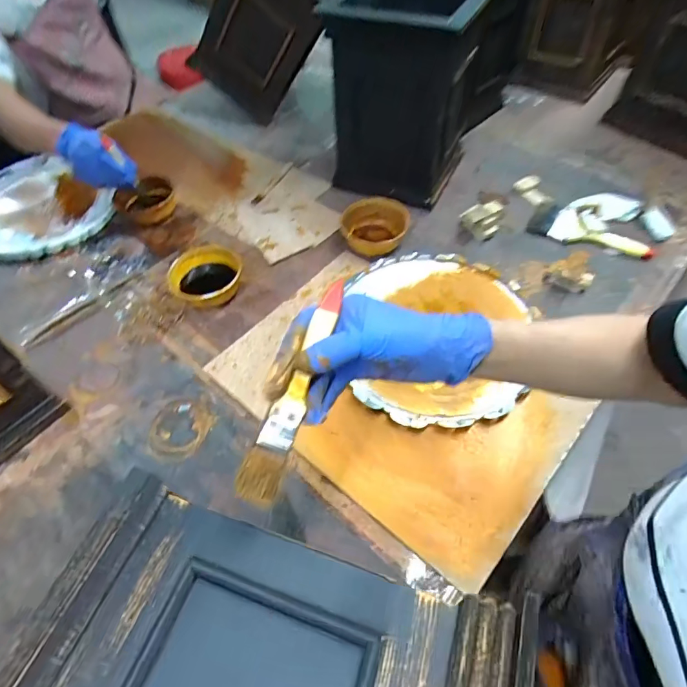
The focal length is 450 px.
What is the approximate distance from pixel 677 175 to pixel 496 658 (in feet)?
3.07

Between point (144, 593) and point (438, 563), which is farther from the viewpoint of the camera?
point (438, 563)

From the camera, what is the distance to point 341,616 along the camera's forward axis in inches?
11.48

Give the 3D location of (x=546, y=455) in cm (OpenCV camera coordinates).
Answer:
(24.8, 13.7, 54.8)

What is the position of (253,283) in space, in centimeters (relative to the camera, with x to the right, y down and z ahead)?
(-14.3, -9.6, 71.3)

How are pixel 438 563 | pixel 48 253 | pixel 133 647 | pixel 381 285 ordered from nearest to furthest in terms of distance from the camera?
pixel 133 647 < pixel 438 563 < pixel 381 285 < pixel 48 253

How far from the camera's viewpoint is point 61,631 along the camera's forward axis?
28.4 cm

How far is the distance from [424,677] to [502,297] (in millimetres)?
527

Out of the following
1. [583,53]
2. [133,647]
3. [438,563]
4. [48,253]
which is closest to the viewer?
[133,647]

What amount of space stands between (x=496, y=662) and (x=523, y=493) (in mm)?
282

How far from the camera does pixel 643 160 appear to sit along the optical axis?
858mm

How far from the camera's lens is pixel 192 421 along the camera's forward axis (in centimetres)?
60.9

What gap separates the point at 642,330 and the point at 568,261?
15.14 inches

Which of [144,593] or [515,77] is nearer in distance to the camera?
[144,593]

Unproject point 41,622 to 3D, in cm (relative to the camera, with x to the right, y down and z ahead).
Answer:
(-19.2, 17.7, 28.5)

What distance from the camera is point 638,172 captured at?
33.28 inches

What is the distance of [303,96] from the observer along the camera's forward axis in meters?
1.07

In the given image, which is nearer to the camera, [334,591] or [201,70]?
[334,591]

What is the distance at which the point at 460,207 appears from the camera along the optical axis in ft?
2.70

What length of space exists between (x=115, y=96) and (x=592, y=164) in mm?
1153

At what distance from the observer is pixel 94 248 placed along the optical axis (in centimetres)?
81.7

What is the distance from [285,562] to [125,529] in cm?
11.8

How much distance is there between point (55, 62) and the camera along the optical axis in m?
1.02
